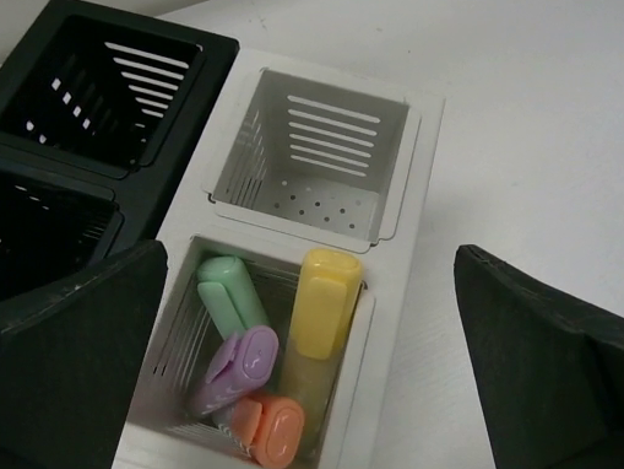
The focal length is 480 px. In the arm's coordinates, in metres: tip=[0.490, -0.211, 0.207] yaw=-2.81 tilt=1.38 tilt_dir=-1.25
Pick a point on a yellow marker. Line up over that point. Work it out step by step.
Yellow marker: pixel (331, 275)
Spot straight below the gripper: (305, 292)
Gap right in the image ~ 0.010 m
Gap up in the image ~ 0.006 m
Image right, in the arm's axes = (cos(yaw), sin(yaw)) = (cos(-2.81), sin(-2.81)) = (-0.946, -0.326)
Image up, in the arm's axes = (-sin(yaw), cos(yaw)) = (0.326, -0.946)
Move = gap right * image right + gap up * image up = 0.010 * (-0.946, -0.326) + 0.006 * (0.326, -0.946) = (-0.008, -0.009) m
New position = tip + move = (0.490, -0.211) + (-0.008, -0.009) = (0.482, -0.220) m
Distance to move = sqrt((-0.008)**2 + (-0.009)**2) = 0.012 m
Lined up already (within 0.02 m)? 0.012 < 0.02, so yes
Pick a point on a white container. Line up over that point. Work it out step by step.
White container: pixel (260, 160)
Spot straight below the gripper: (305, 292)
Gap right in the image ~ -0.028 m
Gap up in the image ~ 0.095 m
Image right, in the arm's axes = (cos(yaw), sin(yaw)) = (cos(-2.81), sin(-2.81)) = (-0.946, -0.326)
Image up, in the arm's axes = (-sin(yaw), cos(yaw)) = (0.326, -0.946)
Move = gap right * image right + gap up * image up = -0.028 * (-0.946, -0.326) + 0.095 * (0.326, -0.946) = (0.057, -0.081) m
New position = tip + move = (0.490, -0.211) + (0.057, -0.081) = (0.547, -0.292) m
Distance to move = sqrt(0.057**2 + (-0.081)**2) = 0.099 m
Lined up already (within 0.02 m)? 0.099 >= 0.02, so no
